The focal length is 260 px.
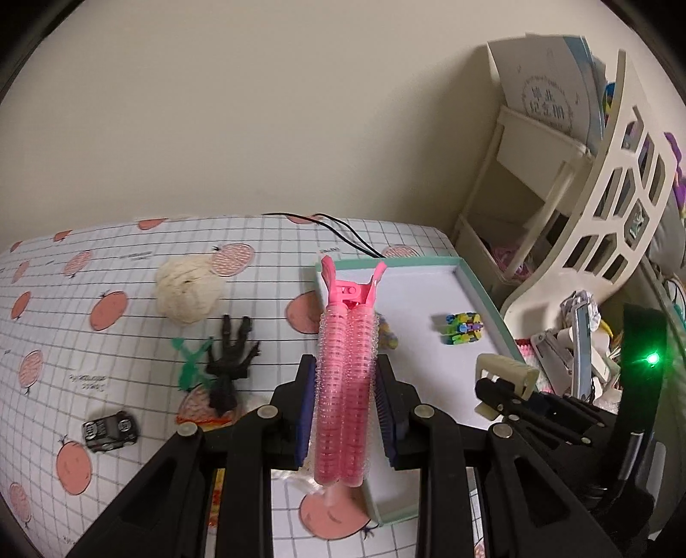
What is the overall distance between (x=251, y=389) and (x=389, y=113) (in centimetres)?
46.3

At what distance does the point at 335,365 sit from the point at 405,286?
268 millimetres

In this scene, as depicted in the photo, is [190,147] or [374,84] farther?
[190,147]

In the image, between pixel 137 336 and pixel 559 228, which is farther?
pixel 559 228

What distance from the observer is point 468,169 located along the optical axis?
463 mm

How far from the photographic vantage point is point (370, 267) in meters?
0.35

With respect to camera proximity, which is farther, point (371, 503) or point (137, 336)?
point (137, 336)

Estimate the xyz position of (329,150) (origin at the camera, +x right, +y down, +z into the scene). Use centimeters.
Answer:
(-2.0, -25.8, 41.9)

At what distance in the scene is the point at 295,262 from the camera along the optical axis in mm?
363

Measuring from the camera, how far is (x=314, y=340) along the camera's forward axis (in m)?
0.29

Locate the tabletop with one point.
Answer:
[107,275]

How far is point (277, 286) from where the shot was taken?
0.33m

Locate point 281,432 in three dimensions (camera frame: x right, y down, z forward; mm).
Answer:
(-19, 44, 75)

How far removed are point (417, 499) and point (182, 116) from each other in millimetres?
617

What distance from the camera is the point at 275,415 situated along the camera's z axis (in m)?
0.08

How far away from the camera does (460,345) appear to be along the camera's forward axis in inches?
11.99

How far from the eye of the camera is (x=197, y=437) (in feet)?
0.21

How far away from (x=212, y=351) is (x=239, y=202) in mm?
338

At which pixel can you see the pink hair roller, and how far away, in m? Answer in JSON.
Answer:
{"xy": [346, 386], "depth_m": 0.108}
